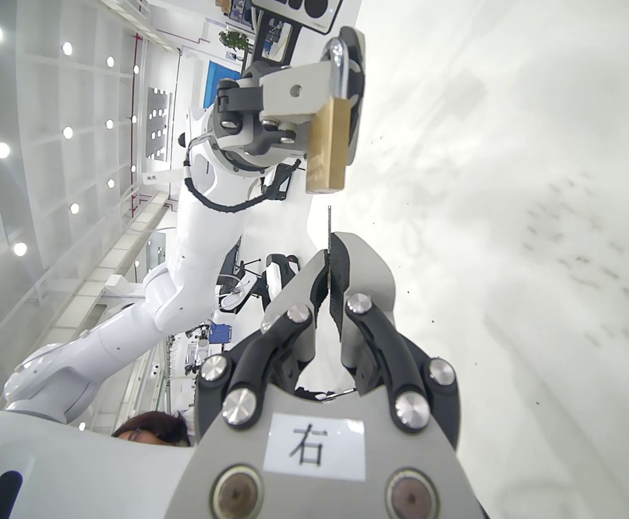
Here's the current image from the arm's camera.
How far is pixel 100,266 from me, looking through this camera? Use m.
4.311m
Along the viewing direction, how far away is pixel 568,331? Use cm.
13.7cm
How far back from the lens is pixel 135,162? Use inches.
197.2in
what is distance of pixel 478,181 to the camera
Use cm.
20.1cm
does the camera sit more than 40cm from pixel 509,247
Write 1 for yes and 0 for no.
0
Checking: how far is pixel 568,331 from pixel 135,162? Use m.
6.784m
